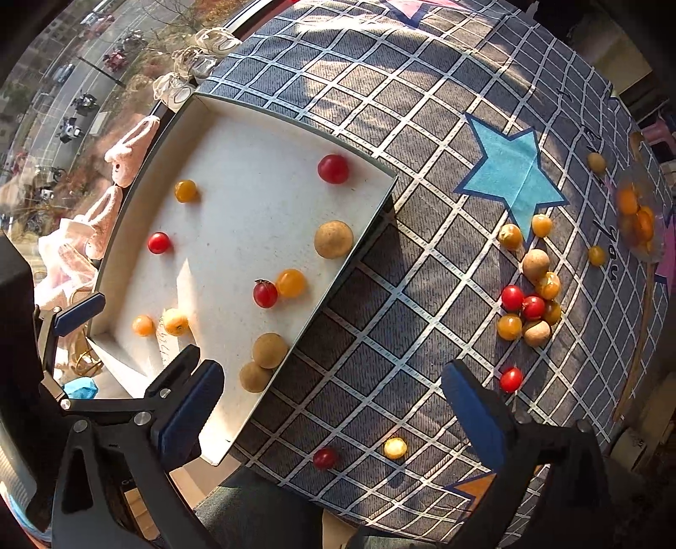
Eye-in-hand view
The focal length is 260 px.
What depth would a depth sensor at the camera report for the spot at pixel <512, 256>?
Roughly 0.184 metres
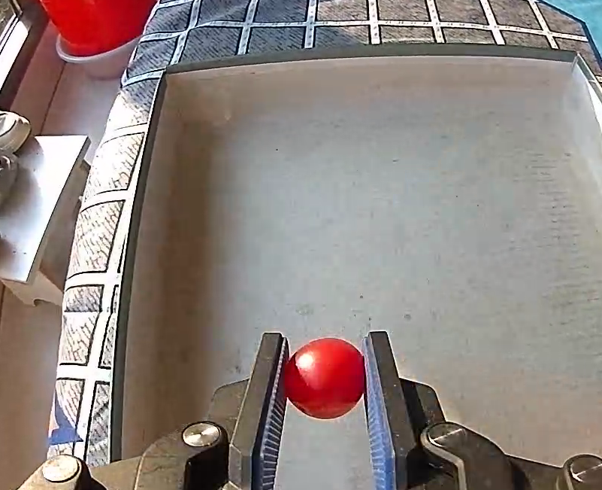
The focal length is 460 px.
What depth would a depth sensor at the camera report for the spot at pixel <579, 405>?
Roughly 0.146 metres
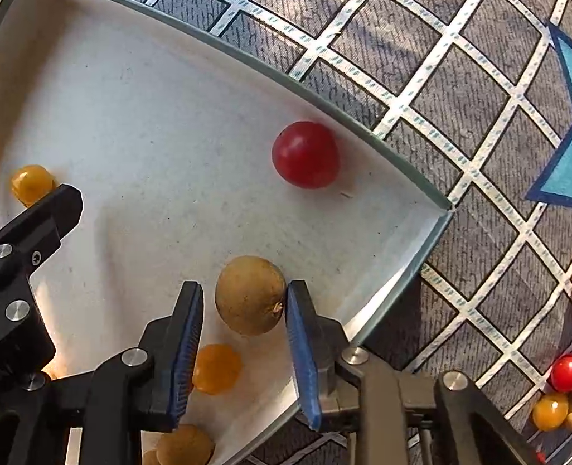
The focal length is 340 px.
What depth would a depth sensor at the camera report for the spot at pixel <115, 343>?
Roughly 0.147 metres
